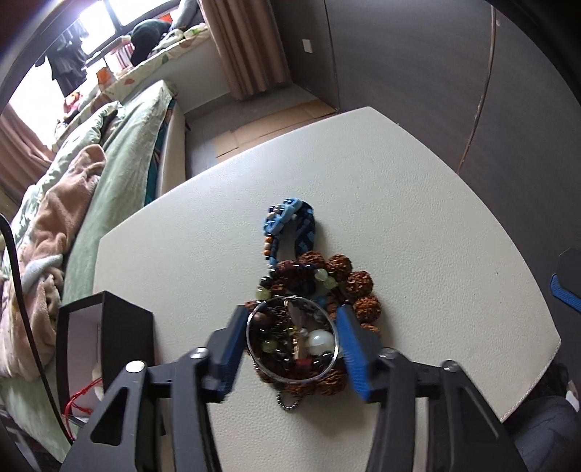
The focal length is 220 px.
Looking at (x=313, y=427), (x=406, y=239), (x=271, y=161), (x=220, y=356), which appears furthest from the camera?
(x=271, y=161)

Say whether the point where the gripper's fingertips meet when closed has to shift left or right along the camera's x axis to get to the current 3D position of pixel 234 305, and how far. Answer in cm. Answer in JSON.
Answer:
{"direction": "left", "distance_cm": 4.3}

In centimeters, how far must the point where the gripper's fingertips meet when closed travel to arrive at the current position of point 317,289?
2.2

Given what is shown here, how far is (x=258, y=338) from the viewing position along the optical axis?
0.11 m

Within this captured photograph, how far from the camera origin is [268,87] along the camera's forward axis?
1252mm

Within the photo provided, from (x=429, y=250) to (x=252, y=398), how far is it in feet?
0.54

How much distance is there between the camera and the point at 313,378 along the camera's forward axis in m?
0.10

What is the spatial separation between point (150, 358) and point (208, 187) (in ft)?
0.61

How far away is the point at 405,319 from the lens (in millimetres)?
130

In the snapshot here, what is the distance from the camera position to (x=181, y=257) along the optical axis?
193 millimetres

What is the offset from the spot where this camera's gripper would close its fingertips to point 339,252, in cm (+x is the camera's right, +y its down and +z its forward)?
(3.5, -3.5, 3.3)

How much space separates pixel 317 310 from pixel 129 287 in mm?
202

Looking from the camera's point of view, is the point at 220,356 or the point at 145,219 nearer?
the point at 220,356

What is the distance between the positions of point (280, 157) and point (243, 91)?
141.7 cm

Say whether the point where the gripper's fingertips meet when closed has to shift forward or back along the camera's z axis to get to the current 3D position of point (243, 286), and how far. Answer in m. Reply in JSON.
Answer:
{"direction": "forward", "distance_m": 0.037}

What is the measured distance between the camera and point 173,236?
208 millimetres

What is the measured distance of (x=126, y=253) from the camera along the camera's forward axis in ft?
0.70

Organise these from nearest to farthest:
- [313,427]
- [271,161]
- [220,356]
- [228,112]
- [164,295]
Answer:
[220,356] < [313,427] < [164,295] < [271,161] < [228,112]

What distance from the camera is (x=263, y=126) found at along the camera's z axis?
3.512 feet

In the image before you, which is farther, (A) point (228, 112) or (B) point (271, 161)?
(A) point (228, 112)

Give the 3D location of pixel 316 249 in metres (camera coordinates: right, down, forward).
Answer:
(0.018, -0.003, 0.169)

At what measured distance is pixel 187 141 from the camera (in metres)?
1.19

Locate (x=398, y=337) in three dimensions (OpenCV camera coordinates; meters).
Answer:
(0.068, 0.055, 0.126)

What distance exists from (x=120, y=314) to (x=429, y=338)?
22.2 cm

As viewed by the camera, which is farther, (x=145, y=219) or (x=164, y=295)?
(x=145, y=219)

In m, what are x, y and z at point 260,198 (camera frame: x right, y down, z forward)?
(-0.030, -0.051, 0.205)

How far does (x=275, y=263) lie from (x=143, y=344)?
0.13m
